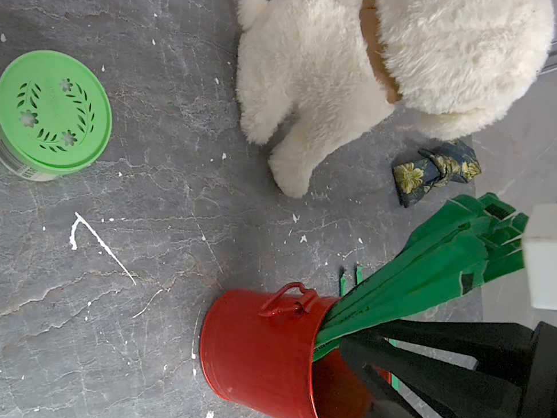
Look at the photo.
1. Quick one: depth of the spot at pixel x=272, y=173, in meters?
The spot at pixel x=272, y=173 sits about 0.396 meters away.
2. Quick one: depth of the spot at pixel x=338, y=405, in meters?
The spot at pixel x=338, y=405 sits about 0.301 meters away.
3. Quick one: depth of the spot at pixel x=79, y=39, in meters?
The spot at pixel x=79, y=39 sits about 0.263 meters away.
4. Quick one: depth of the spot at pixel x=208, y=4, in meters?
The spot at pixel x=208, y=4 sits about 0.367 meters away.
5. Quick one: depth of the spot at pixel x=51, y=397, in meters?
The spot at pixel x=51, y=397 sits about 0.223 meters away.
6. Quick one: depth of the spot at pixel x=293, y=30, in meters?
The spot at pixel x=293, y=30 sits about 0.336 meters away.
